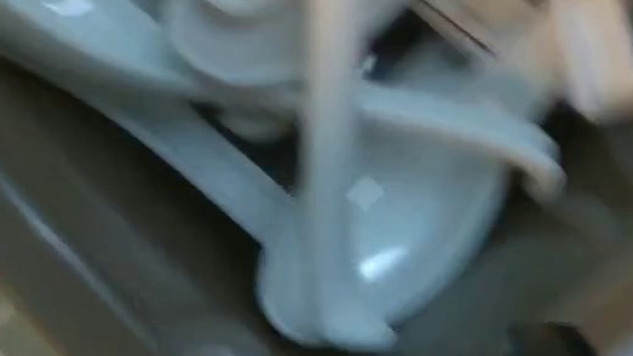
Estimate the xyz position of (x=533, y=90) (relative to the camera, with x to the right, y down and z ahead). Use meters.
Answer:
(0.045, -0.018, 0.225)

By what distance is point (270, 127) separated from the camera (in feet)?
0.744

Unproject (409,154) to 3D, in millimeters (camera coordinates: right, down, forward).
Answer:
(19, -5, 223)

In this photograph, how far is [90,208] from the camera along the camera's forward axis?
0.628 ft

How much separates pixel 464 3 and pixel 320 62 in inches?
1.73

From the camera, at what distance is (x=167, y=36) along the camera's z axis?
8.26 inches

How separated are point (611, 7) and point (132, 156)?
0.100 m

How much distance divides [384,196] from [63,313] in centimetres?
7.5

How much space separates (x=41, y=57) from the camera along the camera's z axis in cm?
20.1

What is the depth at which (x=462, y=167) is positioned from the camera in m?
0.227

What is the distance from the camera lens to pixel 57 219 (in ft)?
0.591

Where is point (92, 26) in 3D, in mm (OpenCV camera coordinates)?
(-42, -28, 203)

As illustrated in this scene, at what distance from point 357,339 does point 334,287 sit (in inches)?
0.44

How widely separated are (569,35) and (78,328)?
112 millimetres

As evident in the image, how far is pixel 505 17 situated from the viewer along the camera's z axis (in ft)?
0.742

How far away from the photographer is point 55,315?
17.1 cm

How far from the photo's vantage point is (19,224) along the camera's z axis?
6.86 inches

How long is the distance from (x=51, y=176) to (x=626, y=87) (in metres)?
0.116
